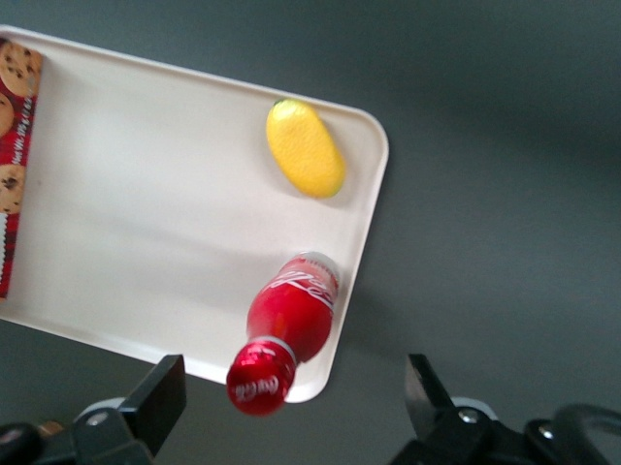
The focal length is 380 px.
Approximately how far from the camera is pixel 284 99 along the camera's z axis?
0.33 m

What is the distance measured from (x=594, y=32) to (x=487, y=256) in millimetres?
199

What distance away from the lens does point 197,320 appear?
356 millimetres

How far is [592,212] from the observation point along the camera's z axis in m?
0.32

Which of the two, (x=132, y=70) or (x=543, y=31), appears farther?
(x=132, y=70)

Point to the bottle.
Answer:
(289, 325)

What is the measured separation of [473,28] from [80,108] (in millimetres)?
355

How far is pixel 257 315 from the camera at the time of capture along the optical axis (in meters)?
0.22

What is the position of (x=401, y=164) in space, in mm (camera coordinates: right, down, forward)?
(75, -60, 324)

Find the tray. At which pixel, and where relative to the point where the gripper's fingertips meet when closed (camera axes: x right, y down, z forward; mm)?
(145, 223), offset (-150, -62, 194)

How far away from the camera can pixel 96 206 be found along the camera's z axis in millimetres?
352

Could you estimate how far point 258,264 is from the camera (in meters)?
0.34

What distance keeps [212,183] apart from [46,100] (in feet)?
0.58

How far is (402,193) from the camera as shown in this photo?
0.33m

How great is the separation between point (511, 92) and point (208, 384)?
1.254 feet

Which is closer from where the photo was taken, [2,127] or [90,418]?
[90,418]

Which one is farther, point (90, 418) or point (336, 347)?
point (336, 347)

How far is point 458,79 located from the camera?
31.2 centimetres

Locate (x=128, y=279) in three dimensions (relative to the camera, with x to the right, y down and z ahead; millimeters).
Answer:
(-179, 45, 357)
